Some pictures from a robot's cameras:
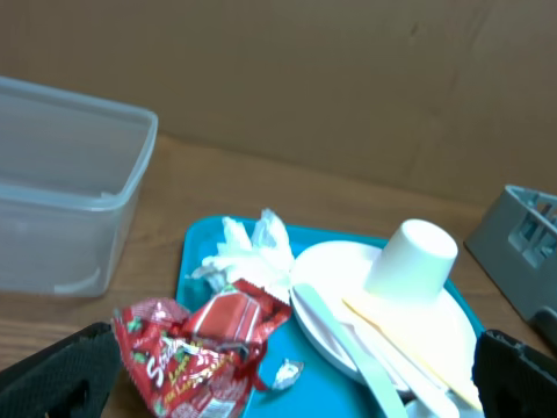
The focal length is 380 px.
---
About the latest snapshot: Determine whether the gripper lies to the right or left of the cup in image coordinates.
left

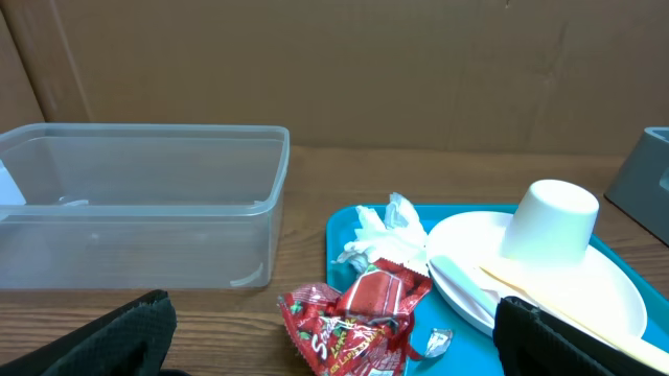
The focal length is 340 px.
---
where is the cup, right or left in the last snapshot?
right

